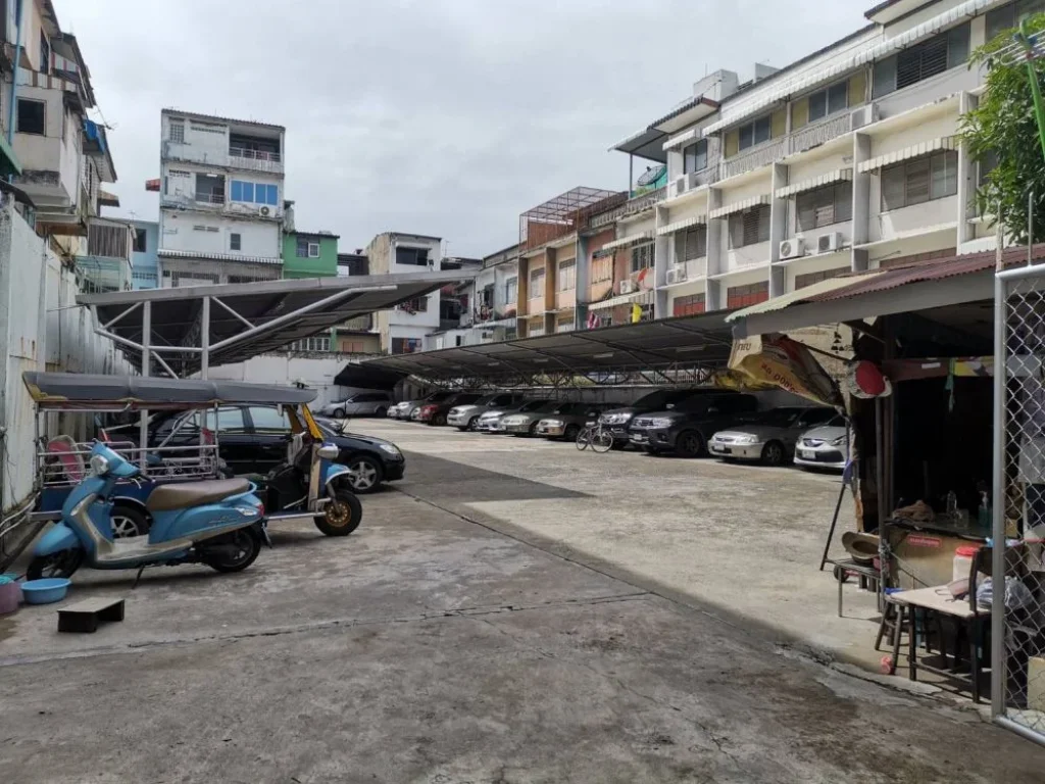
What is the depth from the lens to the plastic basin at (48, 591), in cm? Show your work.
Edge pixels: (21, 590), (70, 585)
True span parallel to the image plane ~ 36.3 cm
Apparent span = sqrt((70 - 21)**2 + (590 - 585)**2) = 49 px
Focal length ~ 750 px
Depth = focal length * true span / apparent span = 750 * 36.3 / 49 = 555.6 cm
